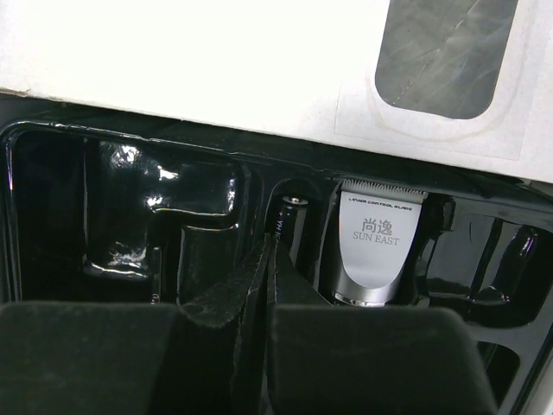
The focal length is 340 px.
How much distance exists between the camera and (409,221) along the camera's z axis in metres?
0.157

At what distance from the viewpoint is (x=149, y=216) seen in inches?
7.18

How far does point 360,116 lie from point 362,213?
49 mm

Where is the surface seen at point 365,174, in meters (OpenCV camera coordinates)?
(0.032, -0.012, 0.134)

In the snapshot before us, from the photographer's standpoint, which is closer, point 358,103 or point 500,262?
point 358,103

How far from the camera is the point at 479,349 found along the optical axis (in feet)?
0.567

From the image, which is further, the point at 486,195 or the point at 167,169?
the point at 167,169

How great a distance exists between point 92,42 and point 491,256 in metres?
0.187

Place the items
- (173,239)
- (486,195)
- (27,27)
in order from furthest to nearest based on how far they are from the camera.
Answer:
1. (173,239)
2. (486,195)
3. (27,27)

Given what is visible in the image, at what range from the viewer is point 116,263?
0.191m

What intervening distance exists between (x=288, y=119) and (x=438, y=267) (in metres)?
0.101

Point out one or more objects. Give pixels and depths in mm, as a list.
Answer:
- black cylinder [290, 219]: 147 mm

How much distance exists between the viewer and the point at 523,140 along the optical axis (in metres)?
0.126

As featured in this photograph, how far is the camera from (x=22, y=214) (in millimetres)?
145

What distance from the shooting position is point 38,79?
0.385 ft

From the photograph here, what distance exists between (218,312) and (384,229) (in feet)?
0.341

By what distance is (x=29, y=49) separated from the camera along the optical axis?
0.113m

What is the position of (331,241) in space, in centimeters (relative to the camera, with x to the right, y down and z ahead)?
(2.2, 1.6, 15.7)
